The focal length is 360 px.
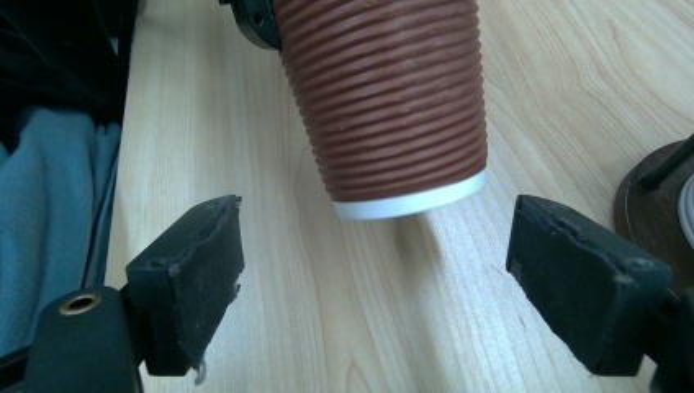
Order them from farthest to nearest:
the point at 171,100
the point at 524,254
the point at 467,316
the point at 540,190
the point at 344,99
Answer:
the point at 171,100
the point at 540,190
the point at 467,316
the point at 344,99
the point at 524,254

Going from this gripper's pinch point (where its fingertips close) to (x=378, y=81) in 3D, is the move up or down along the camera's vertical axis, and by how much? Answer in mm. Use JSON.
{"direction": "up", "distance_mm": 42}

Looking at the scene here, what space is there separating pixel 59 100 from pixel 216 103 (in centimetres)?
12.6

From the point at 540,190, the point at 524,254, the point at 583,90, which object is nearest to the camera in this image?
the point at 524,254

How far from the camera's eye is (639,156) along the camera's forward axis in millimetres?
195

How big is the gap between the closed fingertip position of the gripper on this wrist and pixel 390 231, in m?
0.081

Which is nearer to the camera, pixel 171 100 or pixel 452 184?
pixel 452 184

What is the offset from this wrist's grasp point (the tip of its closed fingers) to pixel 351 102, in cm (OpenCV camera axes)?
(-0.7, -3.7, 0.1)

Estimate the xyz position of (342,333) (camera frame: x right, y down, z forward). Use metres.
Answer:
(-0.001, 0.065, 0.170)

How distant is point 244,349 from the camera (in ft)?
0.561

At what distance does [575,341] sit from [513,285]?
104 millimetres

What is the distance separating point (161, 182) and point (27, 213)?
6.7 centimetres

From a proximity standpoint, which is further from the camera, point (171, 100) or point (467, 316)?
point (171, 100)

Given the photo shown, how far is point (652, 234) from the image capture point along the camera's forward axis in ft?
0.535

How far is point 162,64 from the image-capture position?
0.277 metres

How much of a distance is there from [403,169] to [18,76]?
0.947ft

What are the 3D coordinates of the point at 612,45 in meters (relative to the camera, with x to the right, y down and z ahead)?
(0.178, -0.101, 0.235)

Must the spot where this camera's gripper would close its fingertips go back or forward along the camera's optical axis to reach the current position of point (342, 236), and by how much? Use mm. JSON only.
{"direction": "forward", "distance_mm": 80}

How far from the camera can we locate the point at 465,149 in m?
0.118

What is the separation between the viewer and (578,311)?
71mm

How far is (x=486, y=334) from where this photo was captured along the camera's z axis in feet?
0.532

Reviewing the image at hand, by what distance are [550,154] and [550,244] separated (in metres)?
0.146

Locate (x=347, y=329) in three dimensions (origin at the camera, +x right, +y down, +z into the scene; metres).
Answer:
(0.001, 0.064, 0.170)

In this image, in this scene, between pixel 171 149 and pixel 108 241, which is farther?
pixel 171 149

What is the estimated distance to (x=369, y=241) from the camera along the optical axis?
19.0 cm

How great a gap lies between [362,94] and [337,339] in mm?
116

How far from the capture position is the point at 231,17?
0.968ft
